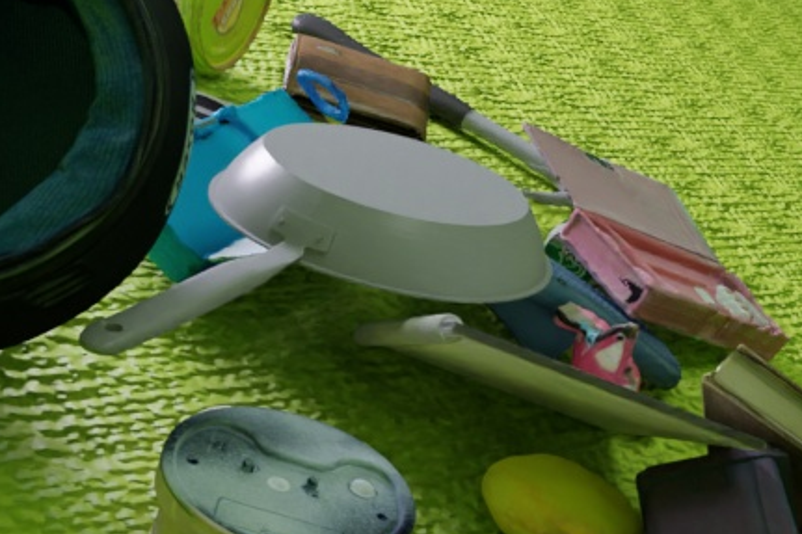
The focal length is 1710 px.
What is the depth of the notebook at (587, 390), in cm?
95.0
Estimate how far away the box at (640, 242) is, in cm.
126.0
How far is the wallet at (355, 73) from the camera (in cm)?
137.8
